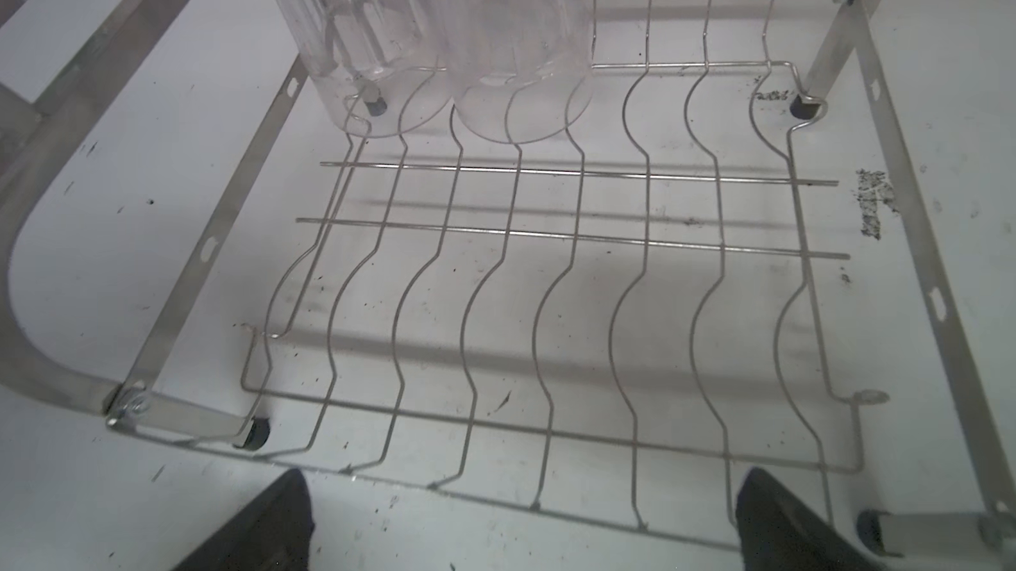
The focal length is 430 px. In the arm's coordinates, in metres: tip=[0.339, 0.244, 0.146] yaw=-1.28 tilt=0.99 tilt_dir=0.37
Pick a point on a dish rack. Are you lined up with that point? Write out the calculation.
Dish rack: at (478, 419)
Where the gripper would land if lowered straight down: (555, 499)
Gap right in the image ≈ -0.038 m
Gap up in the image ≈ 0.036 m
Image right, in the arm's axes = (cos(yaw), sin(yaw)) = (cos(-1.28), sin(-1.28)) = (0.287, -0.958)
Image up, in the arm's axes = (-sin(yaw), cos(yaw)) = (0.958, 0.287)
Move = gap right × image right + gap up × image up = -0.038 × (0.287, -0.958) + 0.036 × (0.958, 0.287) = (0.024, 0.047) m
New position = tip + move = (0.339, 0.244) + (0.024, 0.047) = (0.363, 0.291) m
Length of the move = √(0.024² + 0.047²) = 0.053 m
Lined up (within 0.02 m)? 0.053 ≥ 0.02, so no
